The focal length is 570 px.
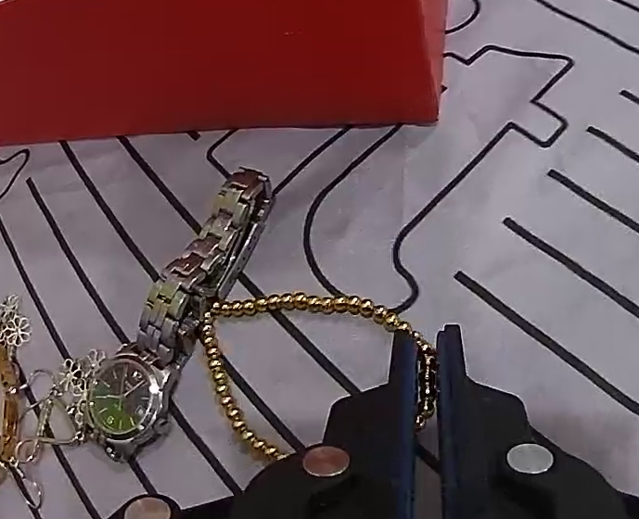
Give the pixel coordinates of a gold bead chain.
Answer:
[274, 305]

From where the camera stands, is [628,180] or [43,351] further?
[43,351]

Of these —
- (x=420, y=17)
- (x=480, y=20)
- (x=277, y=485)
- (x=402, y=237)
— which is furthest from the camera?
(x=480, y=20)

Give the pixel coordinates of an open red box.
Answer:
(203, 48)

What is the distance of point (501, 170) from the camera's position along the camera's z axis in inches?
5.69

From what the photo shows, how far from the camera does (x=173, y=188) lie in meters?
0.173

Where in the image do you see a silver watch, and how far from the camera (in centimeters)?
(148, 371), 14.1 centimeters

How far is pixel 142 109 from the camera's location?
0.569 feet

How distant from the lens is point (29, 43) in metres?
0.150

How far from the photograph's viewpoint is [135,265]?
16.4 centimetres

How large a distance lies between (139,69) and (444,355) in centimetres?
11.6

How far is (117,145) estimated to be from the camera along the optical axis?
0.618 ft

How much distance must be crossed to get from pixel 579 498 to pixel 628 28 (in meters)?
0.152

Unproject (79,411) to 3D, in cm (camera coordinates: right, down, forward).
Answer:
(-6.8, 4.3, 14.8)

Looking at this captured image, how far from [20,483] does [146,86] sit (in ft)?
0.403

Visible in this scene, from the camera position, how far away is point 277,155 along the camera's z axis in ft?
0.549

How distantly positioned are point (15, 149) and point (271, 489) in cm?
18.8

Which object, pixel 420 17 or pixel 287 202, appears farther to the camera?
pixel 287 202

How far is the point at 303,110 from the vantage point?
0.162 m

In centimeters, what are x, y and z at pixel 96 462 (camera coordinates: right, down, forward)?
(-6.2, 5.4, 14.1)
